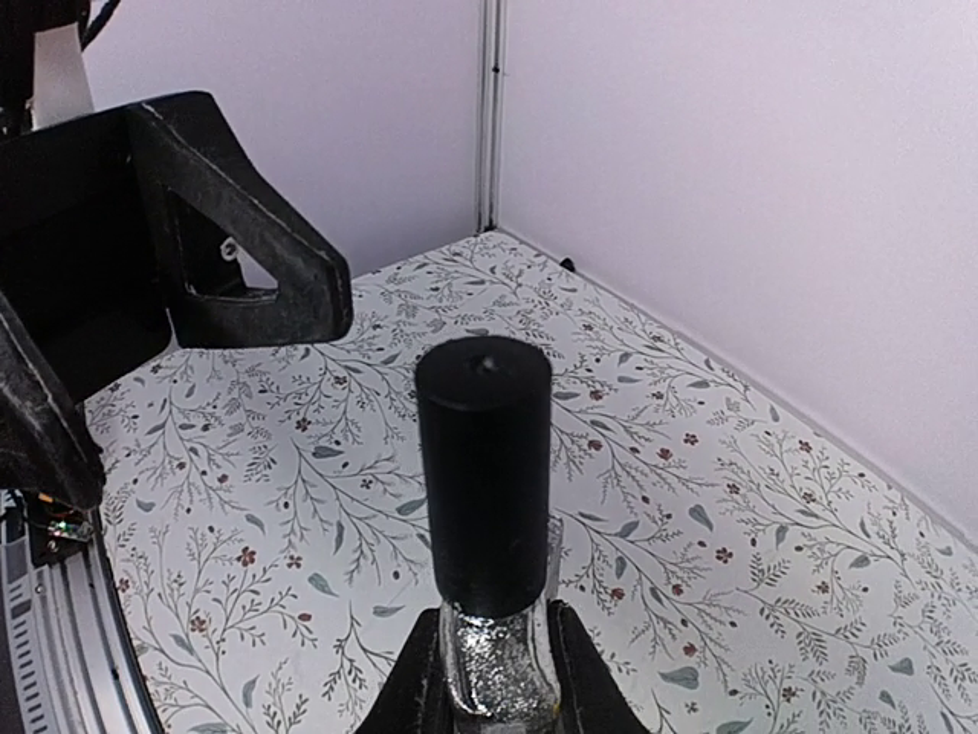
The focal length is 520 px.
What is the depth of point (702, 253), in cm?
61.3
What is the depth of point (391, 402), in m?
0.557
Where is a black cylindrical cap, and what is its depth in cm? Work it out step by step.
Location: (483, 386)
Edges: (425, 477), (547, 477)
Size in the image = 547 - 425 = 122 px
Physical size ≈ 1.3 cm
Depth = focal length × physical size / size in the image = 520 × 1.3 / 122 = 5.5 cm
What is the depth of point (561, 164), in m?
0.741
